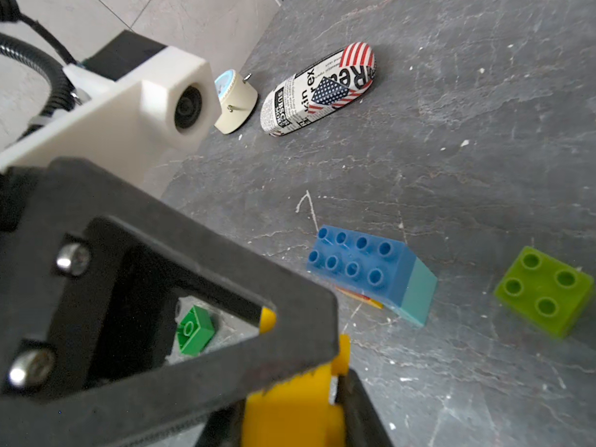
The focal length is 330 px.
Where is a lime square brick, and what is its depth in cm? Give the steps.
Location: (545, 289)
Endpoints: (527, 318), (562, 263)
Apparent span = sqrt((562 - 527)^2 + (318 - 263)^2) = 65 px
Physical span ≈ 3.2 cm
Distance = focal length * physical span / apparent span = 330 * 3.2 / 65 = 16.2 cm
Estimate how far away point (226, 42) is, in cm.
67.8
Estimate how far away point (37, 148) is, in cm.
10.0
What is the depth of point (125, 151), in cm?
12.3
